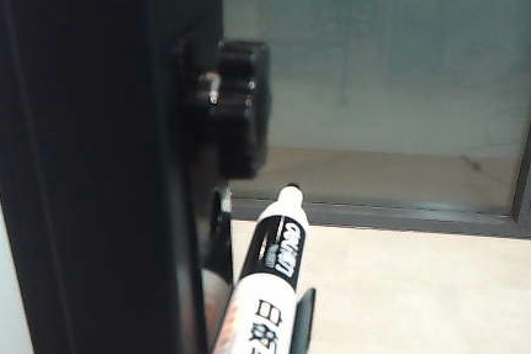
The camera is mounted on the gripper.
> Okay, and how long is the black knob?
20 millimetres
